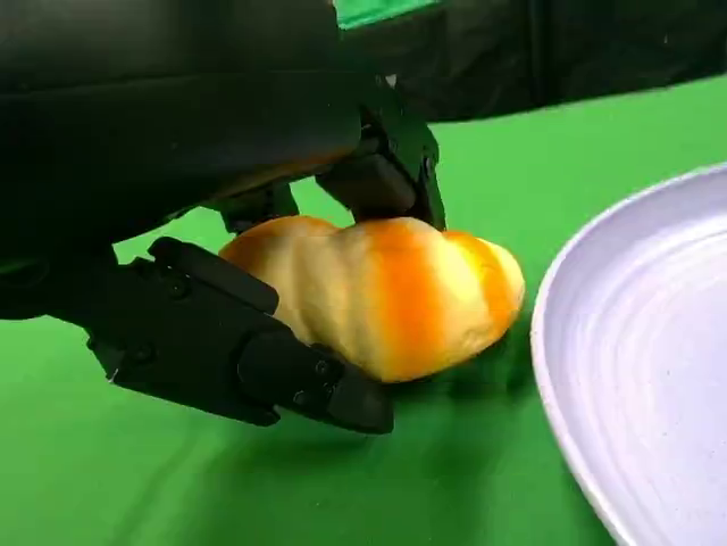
[request] Is the surface at (709, 332) at less than 6 centimetres from the camera?
[reply] No
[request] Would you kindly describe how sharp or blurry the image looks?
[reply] Somewhat soft and slightly blurry
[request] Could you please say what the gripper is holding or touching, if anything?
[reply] A bread-like roll with orange-brown stripes
[request] Between the surface at (183, 140) and the surface at (186, 515), how much farther out is the latter? (in centimeters)
[reply] 6.6 centimetres
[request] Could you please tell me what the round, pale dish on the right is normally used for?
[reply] Serving or holding food
[request] Which has the larger distance to the camera, the surface at (40, 380) or the surface at (584, 66)?
[reply] The surface at (584, 66)
[request] Note to self: check how much farther the surface at (444, 372) is from the camera than the bread at (387, 296). (in centimeters)
[reply] 3.3 centimetres
